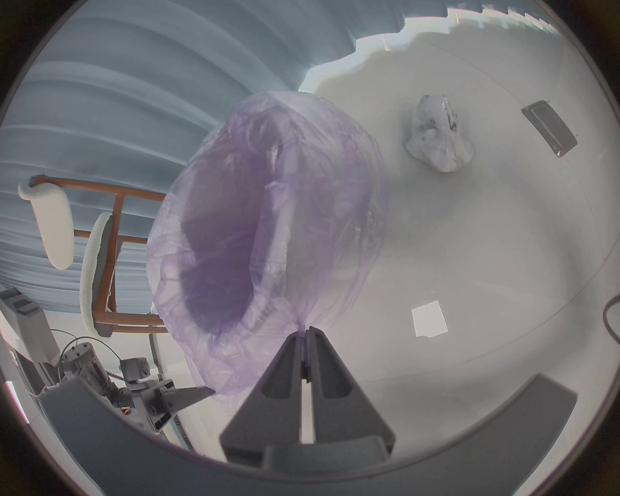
Taking depth into account, what's the distance between point (444,257) and point (379,286)? (Unit: mm) -> They're about 116 mm apart.
Taking depth into account, what's the distance between point (439,271) and point (397,148)? (Unit: mm) -> They're about 221 mm apart.
Taking depth into account, what's the distance between point (389,330) and point (393,156)? (Unit: mm) -> They're about 303 mm apart.
